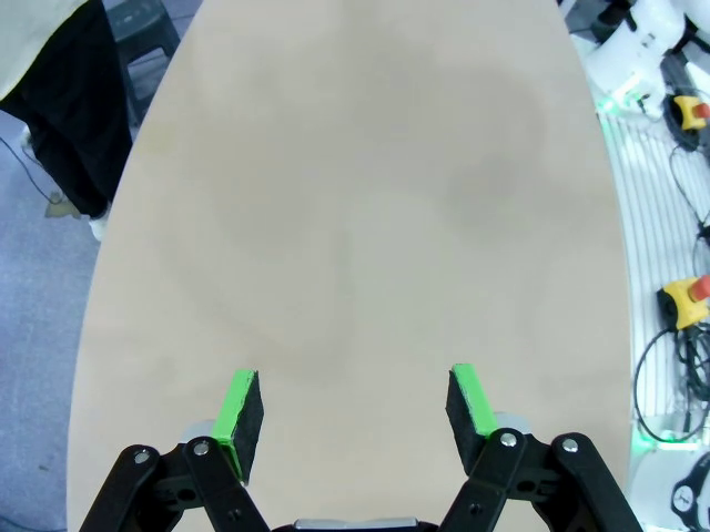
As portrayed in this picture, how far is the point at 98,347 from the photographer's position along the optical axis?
336 mm

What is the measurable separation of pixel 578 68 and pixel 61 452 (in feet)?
5.76

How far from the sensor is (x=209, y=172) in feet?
1.31

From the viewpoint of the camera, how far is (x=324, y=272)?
1.246 feet

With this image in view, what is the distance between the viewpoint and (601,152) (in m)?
0.46

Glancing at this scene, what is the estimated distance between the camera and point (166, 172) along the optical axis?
0.40 meters

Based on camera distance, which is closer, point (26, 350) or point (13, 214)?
point (26, 350)

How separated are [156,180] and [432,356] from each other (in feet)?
1.10

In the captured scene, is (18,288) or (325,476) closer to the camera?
(325,476)

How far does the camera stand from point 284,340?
0.36m

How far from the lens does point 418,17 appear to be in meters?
0.50

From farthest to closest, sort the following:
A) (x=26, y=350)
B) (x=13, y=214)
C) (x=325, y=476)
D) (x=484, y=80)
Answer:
(x=13, y=214), (x=26, y=350), (x=484, y=80), (x=325, y=476)

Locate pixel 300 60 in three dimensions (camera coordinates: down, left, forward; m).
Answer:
(-0.267, 0.067, 0.453)

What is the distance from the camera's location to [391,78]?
17.97 inches

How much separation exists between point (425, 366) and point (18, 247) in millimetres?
1664

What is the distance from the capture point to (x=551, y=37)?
52.7 centimetres

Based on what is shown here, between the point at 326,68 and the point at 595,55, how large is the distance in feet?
2.06

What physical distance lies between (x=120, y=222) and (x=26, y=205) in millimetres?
1452

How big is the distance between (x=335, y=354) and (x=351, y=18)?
44.9 cm

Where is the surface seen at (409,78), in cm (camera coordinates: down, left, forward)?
(-24.5, -7.1, 46.0)

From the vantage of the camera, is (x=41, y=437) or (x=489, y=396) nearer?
(x=489, y=396)

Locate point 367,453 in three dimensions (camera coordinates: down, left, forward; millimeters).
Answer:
(161, -13, 336)

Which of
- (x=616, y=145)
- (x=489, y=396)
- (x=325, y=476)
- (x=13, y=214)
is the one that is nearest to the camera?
(x=325, y=476)
